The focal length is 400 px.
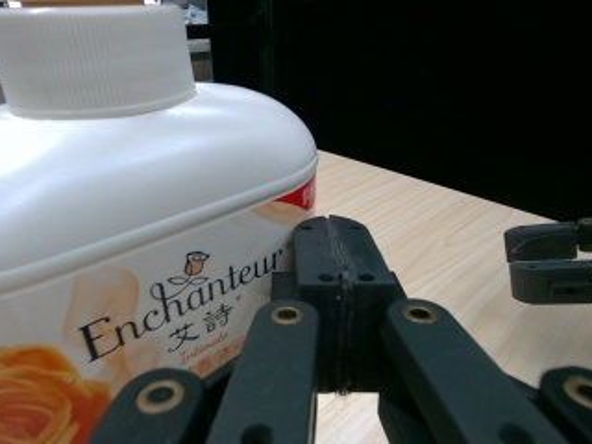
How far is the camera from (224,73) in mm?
1343

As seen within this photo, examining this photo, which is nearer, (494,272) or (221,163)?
(221,163)

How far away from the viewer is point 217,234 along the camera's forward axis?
0.322ft

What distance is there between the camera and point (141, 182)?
82mm

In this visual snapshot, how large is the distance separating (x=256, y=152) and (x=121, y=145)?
0.105 feet

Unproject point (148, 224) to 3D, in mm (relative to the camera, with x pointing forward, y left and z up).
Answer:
(84, 31, -1)

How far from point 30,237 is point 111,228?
1.4 centimetres

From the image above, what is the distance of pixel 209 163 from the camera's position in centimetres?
9.2

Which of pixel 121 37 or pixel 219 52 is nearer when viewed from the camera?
pixel 121 37

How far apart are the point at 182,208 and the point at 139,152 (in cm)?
1.4

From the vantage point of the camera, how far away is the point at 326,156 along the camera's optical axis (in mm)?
612

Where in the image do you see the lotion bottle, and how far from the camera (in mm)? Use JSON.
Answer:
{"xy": [89, 213], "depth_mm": 76}

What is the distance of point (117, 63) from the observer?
0.258 feet

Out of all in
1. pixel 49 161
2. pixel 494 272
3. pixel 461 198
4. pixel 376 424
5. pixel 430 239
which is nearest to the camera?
pixel 49 161

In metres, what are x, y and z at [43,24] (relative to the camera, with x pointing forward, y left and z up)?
(0.071, 0.045, 0.035)

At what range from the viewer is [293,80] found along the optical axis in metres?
1.412

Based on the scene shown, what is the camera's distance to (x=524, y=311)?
313 mm

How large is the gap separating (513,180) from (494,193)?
0.211 feet
